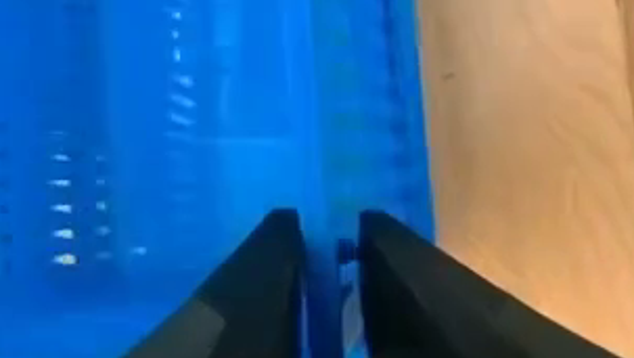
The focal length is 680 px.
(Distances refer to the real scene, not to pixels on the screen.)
The distance separating point (630, 137) and point (517, 189) is roughly 0.03 m.
The scene depth at point (160, 206) is 0.19 m.
The camera sees point (78, 289) at a depth of 0.18 m.
From the viewpoint of this photo, point (260, 97) is 0.17 m away.
Point (517, 189) sits 0.18 m from the camera.
In this image, the depth of point (409, 57) is roughly 0.13 m.
